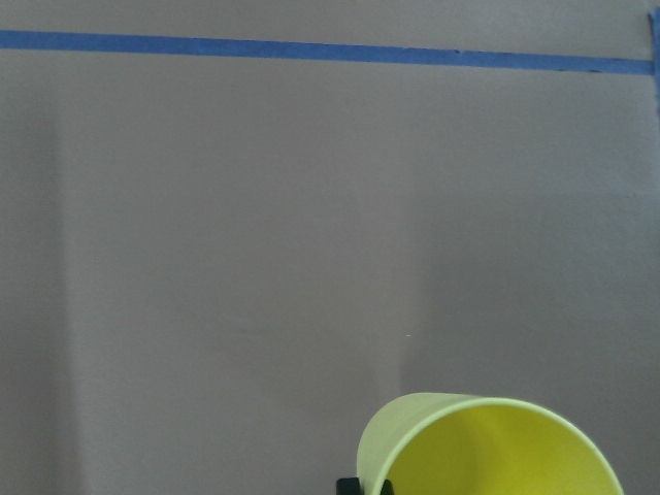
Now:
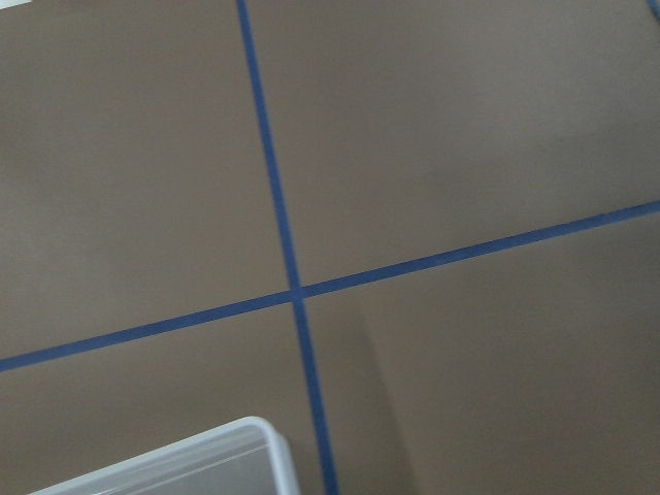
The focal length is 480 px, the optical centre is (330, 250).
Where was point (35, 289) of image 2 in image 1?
out of view
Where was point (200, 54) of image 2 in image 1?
out of view
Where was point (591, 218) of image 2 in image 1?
[470, 50]
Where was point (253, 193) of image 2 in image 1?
out of view
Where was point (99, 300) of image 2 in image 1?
out of view
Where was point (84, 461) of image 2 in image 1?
out of view
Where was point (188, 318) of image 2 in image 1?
out of view
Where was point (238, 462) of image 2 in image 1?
out of view
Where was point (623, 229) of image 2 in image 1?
[506, 78]
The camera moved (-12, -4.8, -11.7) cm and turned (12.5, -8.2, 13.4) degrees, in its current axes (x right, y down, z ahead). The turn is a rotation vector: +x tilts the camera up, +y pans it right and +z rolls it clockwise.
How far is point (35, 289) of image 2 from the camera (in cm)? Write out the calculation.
Match in image 1: out of view, so can't triangulate
Depth by eye ≈ 40.0 cm
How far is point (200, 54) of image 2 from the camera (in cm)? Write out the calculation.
Match in image 1: out of view, so can't triangulate
Depth by eye ≈ 47.5 cm
